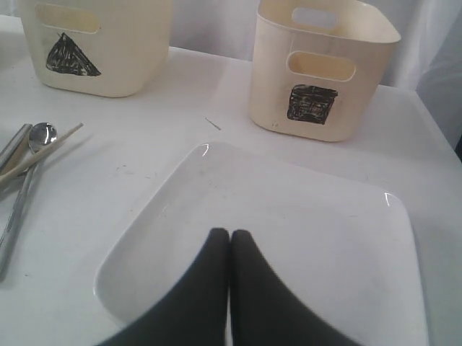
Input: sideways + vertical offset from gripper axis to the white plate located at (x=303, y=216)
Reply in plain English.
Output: The sideways and vertical offset from the gripper's axis to the white plate located at (x=303, y=216) is 8.0 cm to the right and 11.5 cm down.
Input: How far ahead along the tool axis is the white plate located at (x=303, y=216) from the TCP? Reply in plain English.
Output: Moving straight along its axis, the tool tip reaches the level of the white plate located at (x=303, y=216) after 22.4 cm.
